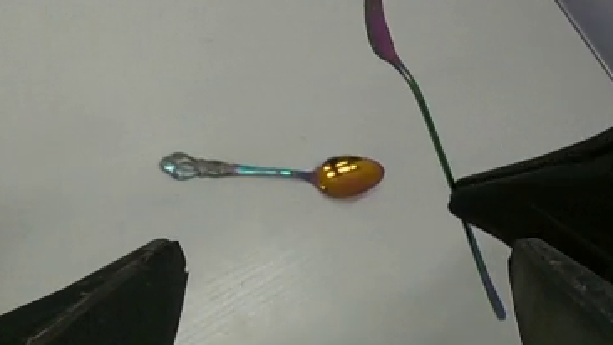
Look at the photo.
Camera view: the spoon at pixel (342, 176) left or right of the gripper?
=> That's left.
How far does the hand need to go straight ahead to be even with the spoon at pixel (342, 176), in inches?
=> That'd be 9.1 inches.
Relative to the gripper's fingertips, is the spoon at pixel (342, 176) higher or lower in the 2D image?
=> In the 2D image, the spoon at pixel (342, 176) appears higher than the gripper's fingertips.
